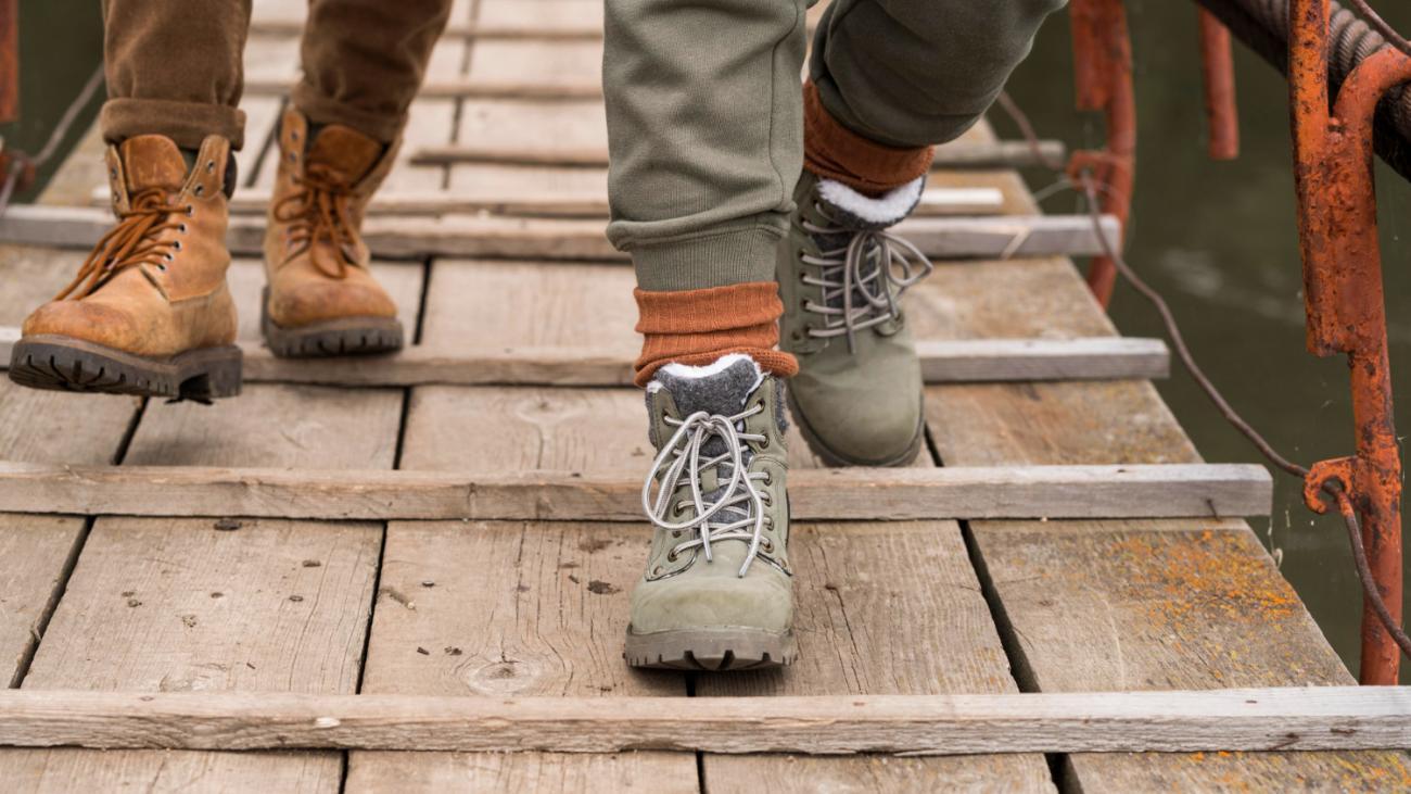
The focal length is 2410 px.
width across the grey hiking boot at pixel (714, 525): 0.1 meters
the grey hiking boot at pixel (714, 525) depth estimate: 1.6 meters
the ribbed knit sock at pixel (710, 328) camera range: 1.6 meters
